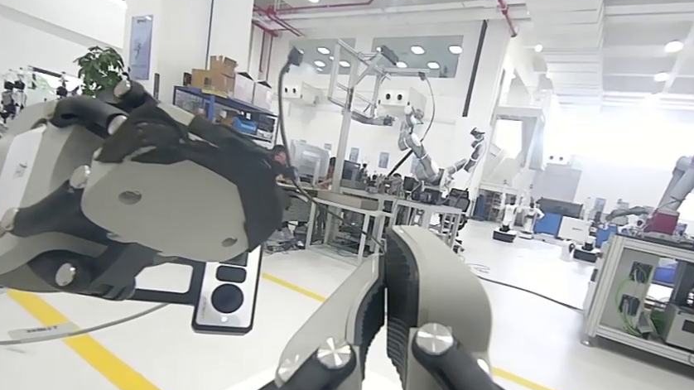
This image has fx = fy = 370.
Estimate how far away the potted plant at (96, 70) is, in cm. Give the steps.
Physical size ≈ 52.4 cm
Edge pixels: (79, 77), (123, 62)
Apparent size = √((123 − 79)² + (77 − 62)²) = 46 px
Distance = focal length × physical size ÷ apparent size = 370 × 52.4 ÷ 46 = 421.5 cm
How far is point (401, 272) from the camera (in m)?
0.107
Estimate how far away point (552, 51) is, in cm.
583.8
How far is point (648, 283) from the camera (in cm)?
289.3
